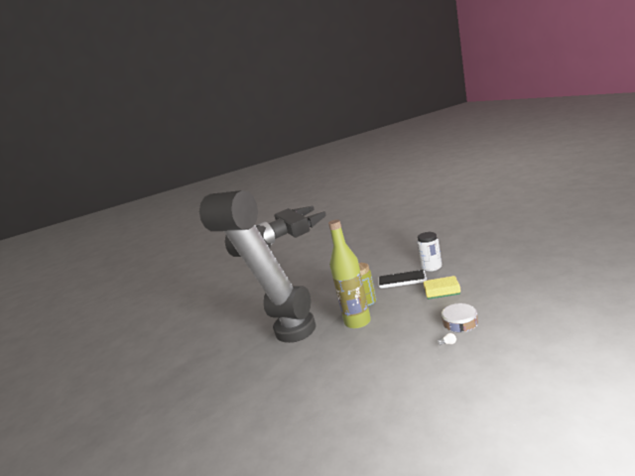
Please compare the phone at 402,279 and the can at 459,317 and say which is nearer to the camera.
The can
Estimate the camera's range to the sponge at 442,288. No need to be exact.
47 inches
Find which of the spot at 443,323 and the spot at 472,417 lies farther from the camera.
The spot at 443,323
Okay, the spot at 460,257 versus the bottle at 347,281: which one's closer to the camera?
The bottle at 347,281
What's the depth of the spot at 24,366 in this frame? No need to be exact.
56 inches
How far does the camera sit from the spot at 95,458? No need to be exact.
37 inches
what is distance of the spot at 426,414 to the camera
No need to be exact.
33 inches
Depth to the spot at 467,165, please. No need to be exact.
95 inches
